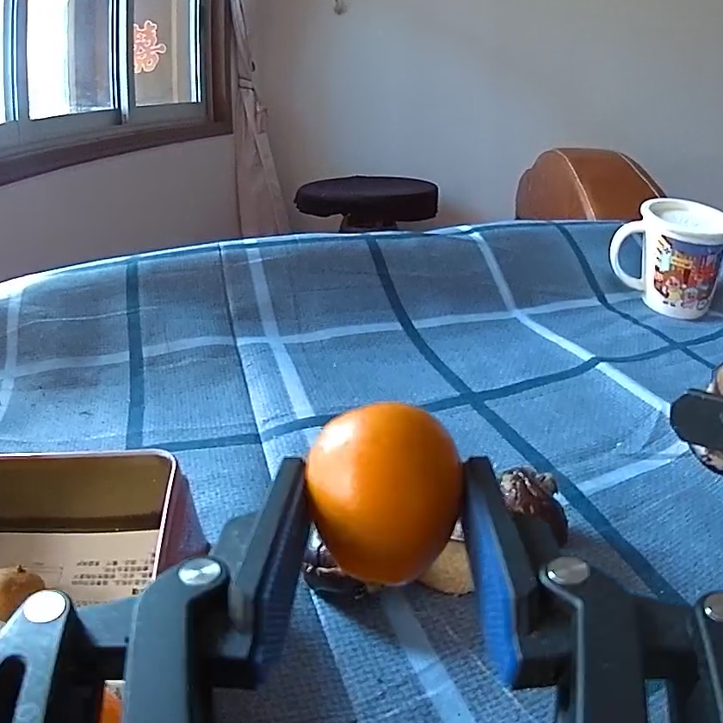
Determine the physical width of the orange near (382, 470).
To fit around the orange near (382, 470), the fingers should spread 32 mm.
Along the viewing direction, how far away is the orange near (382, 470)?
The distance between the lens and the orange near (382, 470) is 100 mm.
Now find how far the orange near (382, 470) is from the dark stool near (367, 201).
The direct distance between the dark stool near (367, 201) and the orange near (382, 470) works out to 2006 mm.
